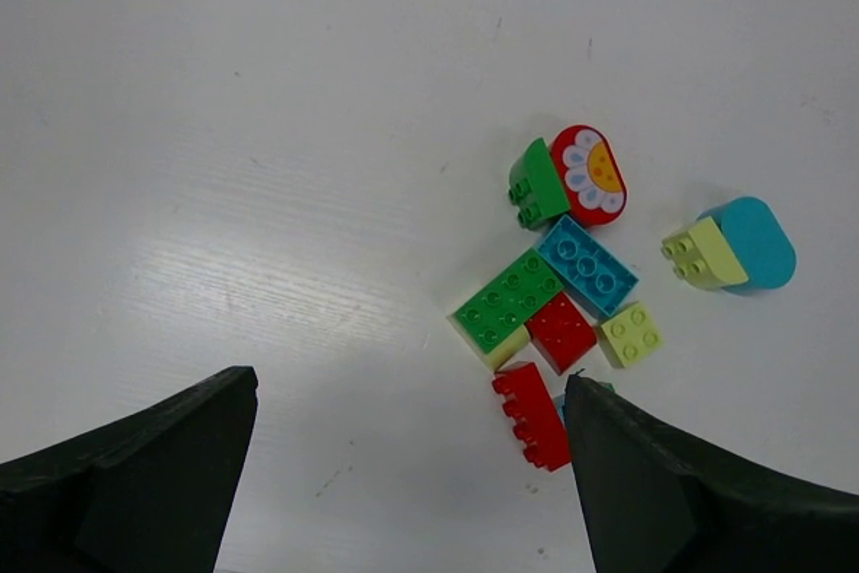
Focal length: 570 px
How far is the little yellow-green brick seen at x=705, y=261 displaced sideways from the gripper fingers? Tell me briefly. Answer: Something like 17.7 centimetres right.
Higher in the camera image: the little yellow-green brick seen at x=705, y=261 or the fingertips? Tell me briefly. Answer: The little yellow-green brick seen at x=705, y=261 is higher in the camera image.
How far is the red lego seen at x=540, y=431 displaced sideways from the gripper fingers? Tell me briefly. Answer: Something like 7.1 centimetres right.
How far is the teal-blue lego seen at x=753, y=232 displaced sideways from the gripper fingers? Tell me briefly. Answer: Something like 21.0 centimetres right.
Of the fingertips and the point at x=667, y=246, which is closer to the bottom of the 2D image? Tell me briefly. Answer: The fingertips are closer to the bottom edge than the point at x=667, y=246.
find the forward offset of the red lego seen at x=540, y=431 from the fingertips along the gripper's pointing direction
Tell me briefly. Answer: Looks like 8.2 centimetres.
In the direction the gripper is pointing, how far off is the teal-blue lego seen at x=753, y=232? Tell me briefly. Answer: 19.1 centimetres.
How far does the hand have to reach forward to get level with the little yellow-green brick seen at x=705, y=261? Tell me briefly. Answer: 17.3 centimetres along the approach axis.
